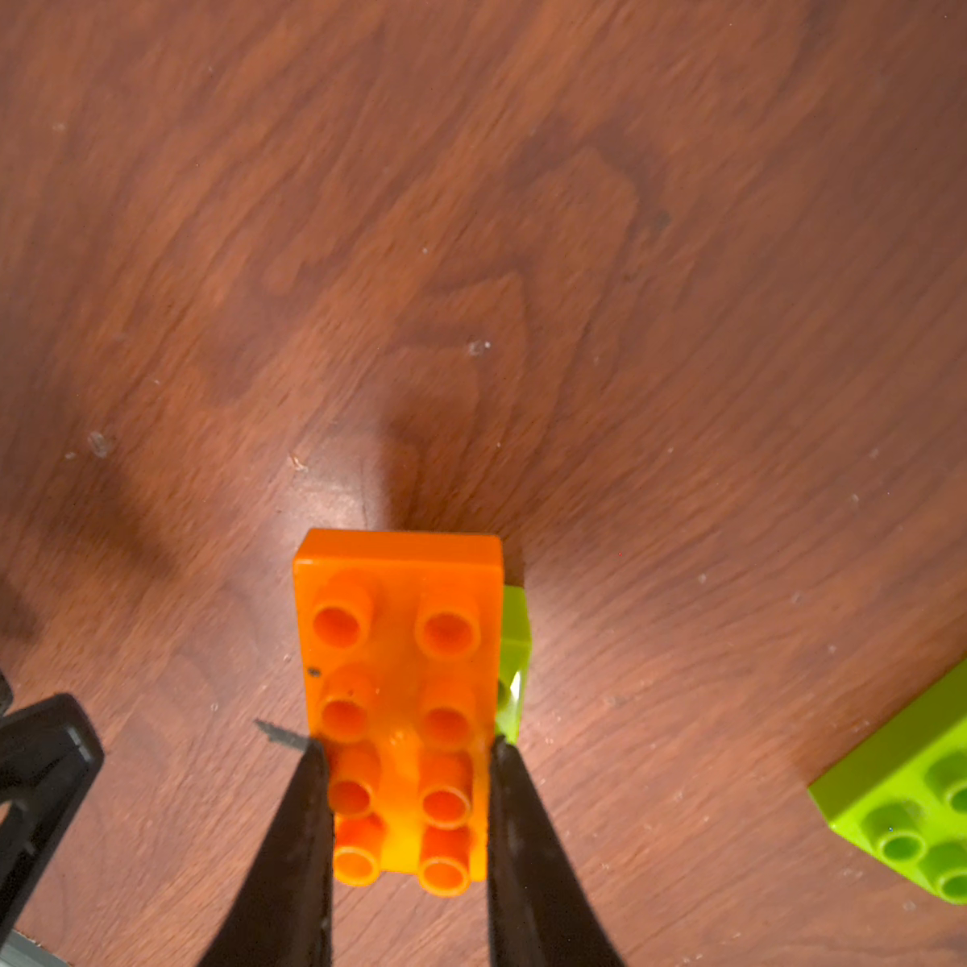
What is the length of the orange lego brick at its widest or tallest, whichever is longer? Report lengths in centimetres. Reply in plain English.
6.0 cm end to end.
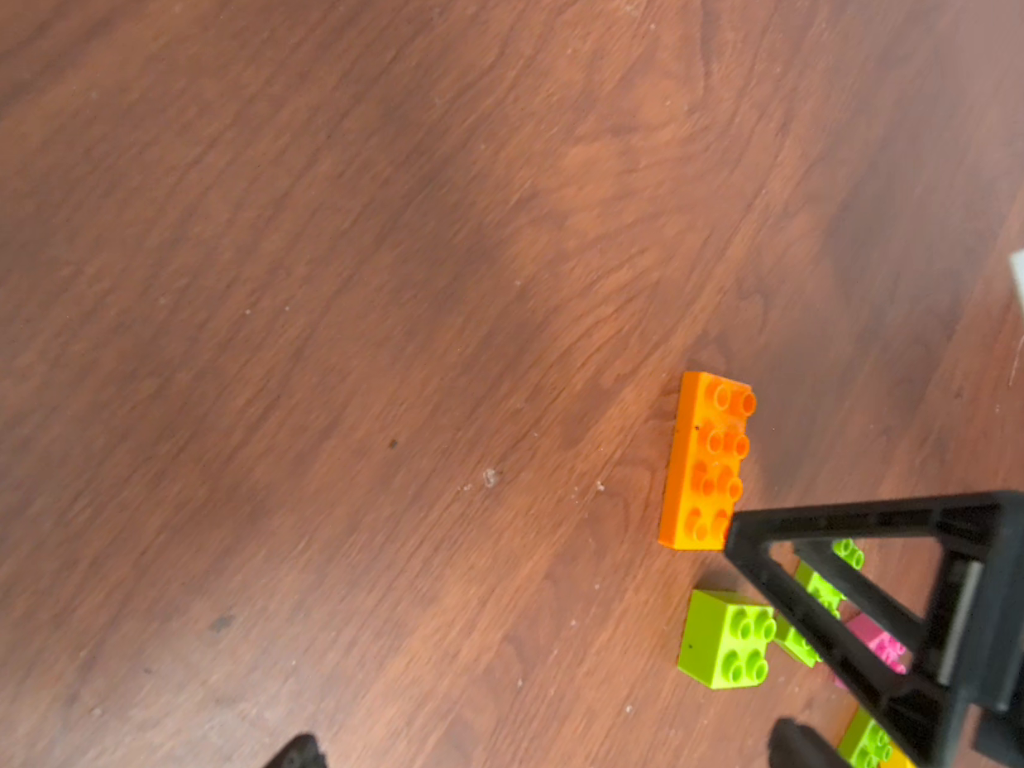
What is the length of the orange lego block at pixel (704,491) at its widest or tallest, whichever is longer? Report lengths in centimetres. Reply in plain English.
6.3 cm end to end.
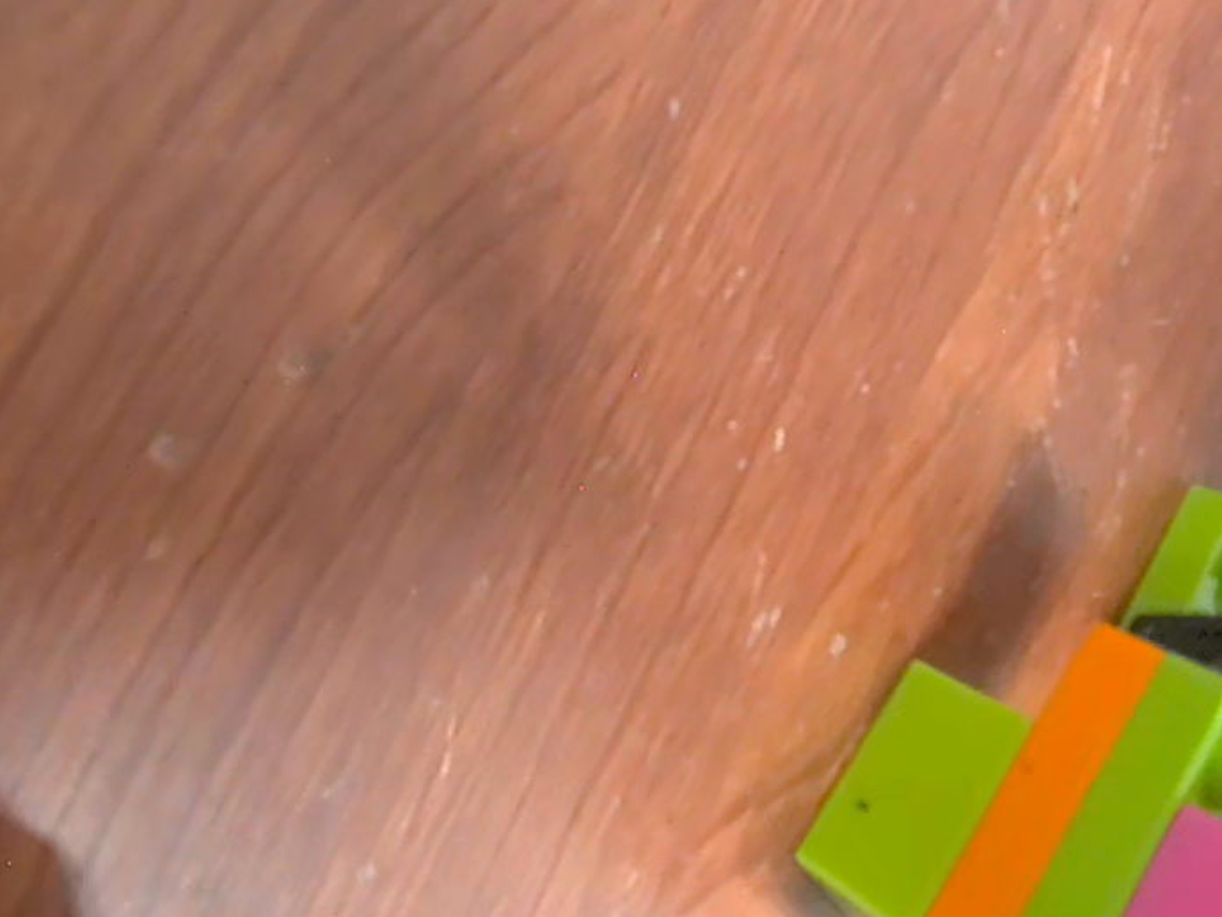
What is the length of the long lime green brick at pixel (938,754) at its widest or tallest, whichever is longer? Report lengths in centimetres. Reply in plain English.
3.2 cm end to end.
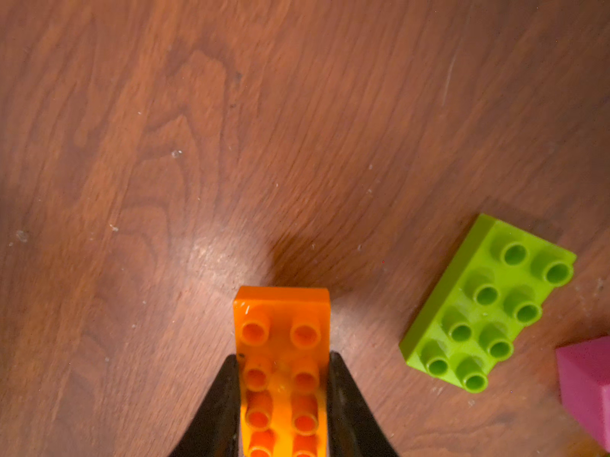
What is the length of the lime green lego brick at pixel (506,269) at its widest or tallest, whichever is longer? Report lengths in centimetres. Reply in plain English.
6.0 cm end to end.
